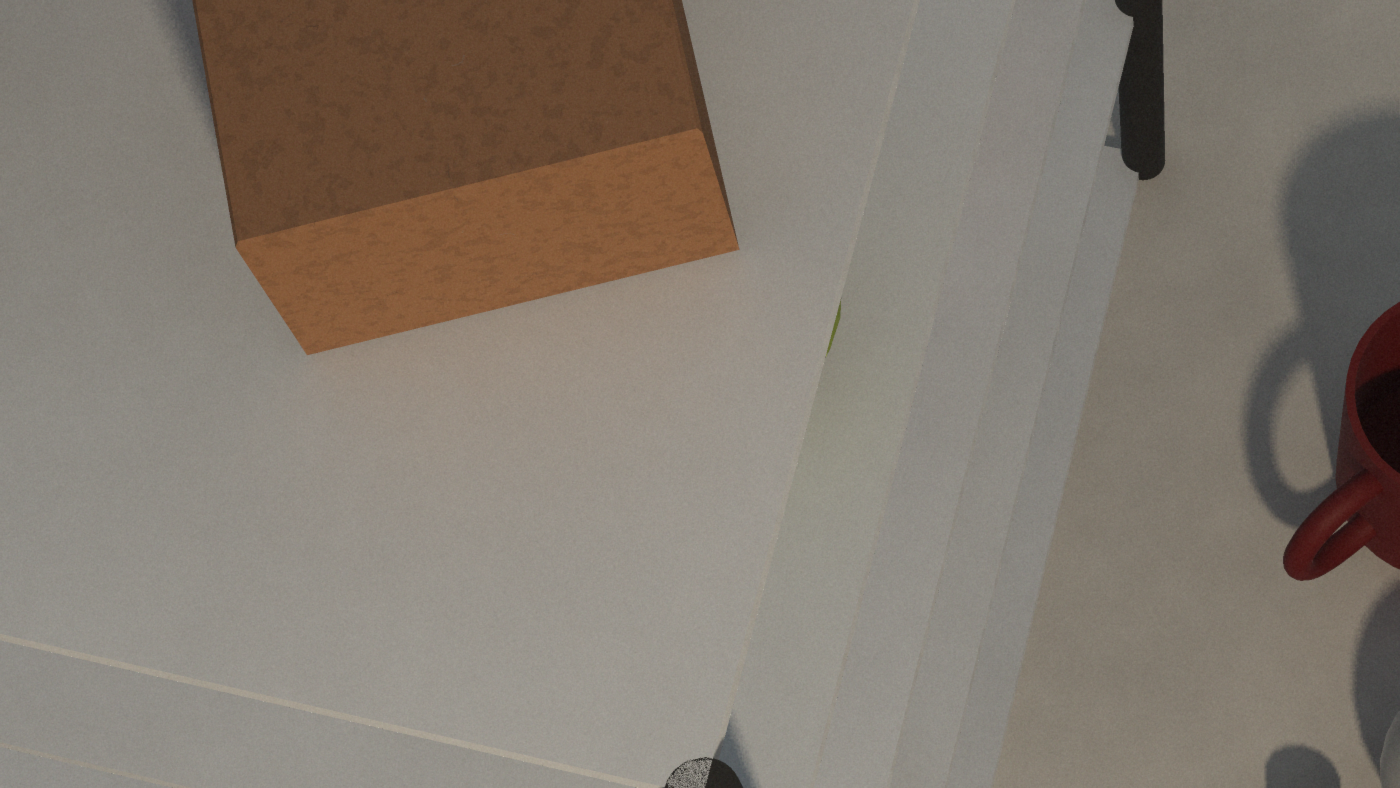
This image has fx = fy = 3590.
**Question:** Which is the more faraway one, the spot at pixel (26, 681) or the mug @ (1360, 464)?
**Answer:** The mug @ (1360, 464).

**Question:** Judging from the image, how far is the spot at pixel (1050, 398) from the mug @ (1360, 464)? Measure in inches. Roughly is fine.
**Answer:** Roughly 5 inches.

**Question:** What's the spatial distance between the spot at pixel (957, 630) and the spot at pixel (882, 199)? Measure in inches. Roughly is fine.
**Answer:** Roughly 10 inches.

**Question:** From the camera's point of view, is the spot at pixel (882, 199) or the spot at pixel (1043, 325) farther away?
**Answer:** The spot at pixel (1043, 325).

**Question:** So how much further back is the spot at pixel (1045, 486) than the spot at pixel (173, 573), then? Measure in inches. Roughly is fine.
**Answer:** Roughly 21 inches.

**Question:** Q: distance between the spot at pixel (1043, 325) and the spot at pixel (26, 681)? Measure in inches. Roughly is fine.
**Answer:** Roughly 16 inches.

